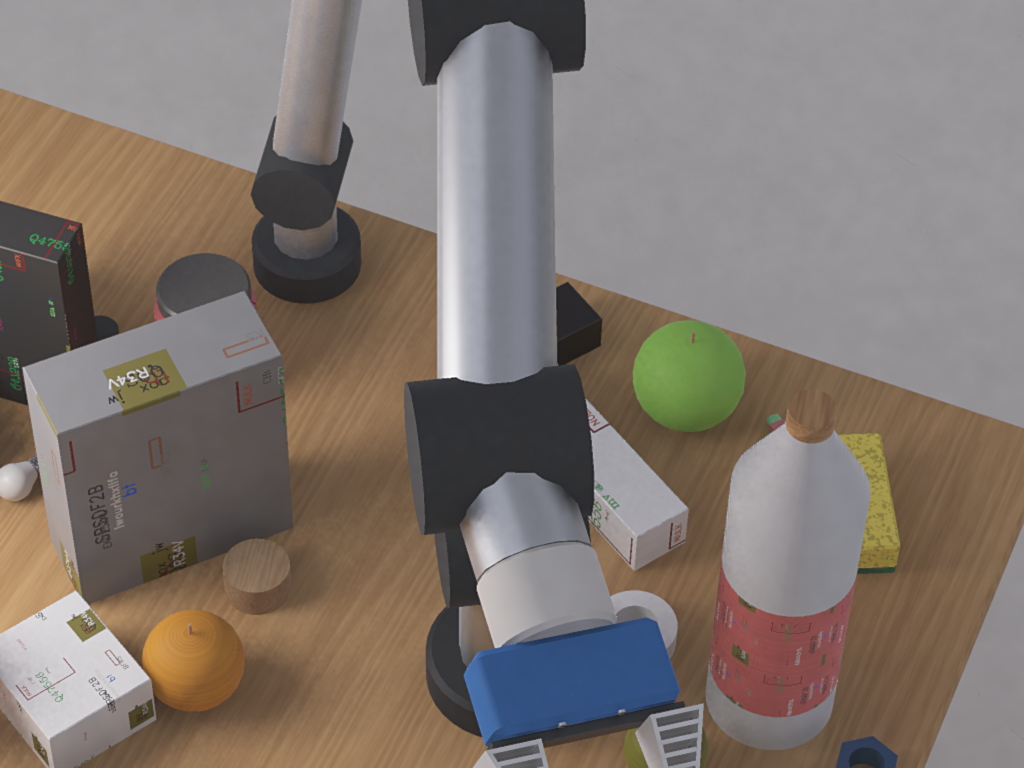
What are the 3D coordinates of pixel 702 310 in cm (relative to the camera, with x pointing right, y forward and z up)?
(21.4, 334.6, 8.2)

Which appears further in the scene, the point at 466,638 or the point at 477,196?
the point at 466,638

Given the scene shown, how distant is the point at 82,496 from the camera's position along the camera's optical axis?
6.573 ft

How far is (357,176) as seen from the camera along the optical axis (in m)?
3.47

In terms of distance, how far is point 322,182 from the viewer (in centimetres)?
218.0

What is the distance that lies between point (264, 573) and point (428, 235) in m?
0.37

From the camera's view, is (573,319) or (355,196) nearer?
(573,319)

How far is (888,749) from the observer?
2003 millimetres

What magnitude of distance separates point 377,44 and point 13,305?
154.7 centimetres

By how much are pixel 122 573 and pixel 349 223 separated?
357 mm

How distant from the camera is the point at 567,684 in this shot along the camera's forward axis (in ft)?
5.12

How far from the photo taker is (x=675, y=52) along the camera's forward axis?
11.860 feet

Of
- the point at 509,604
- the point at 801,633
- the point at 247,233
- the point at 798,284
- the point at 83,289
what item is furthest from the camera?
the point at 798,284

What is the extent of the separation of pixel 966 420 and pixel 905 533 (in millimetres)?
119

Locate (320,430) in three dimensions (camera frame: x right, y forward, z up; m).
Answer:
(-0.141, 2.199, -0.034)

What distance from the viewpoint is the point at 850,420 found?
2.21 m

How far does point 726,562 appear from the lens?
6.291ft
